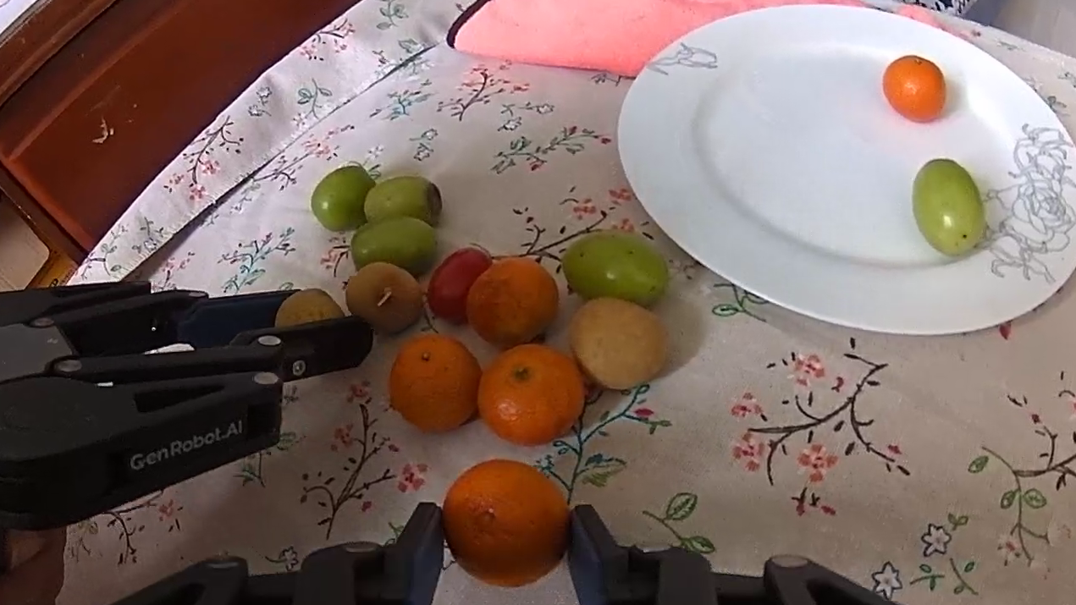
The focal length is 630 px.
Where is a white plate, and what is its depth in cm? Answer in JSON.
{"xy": [766, 151], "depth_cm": 23.1}
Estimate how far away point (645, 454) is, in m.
0.186
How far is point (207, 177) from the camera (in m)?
0.358
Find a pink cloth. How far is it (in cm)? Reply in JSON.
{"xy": [578, 10], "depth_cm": 31.0}
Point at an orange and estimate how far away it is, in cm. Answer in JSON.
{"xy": [508, 518], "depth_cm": 13.2}
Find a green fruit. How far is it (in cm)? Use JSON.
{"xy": [611, 261], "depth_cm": 20.1}
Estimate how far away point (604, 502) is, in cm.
18.1
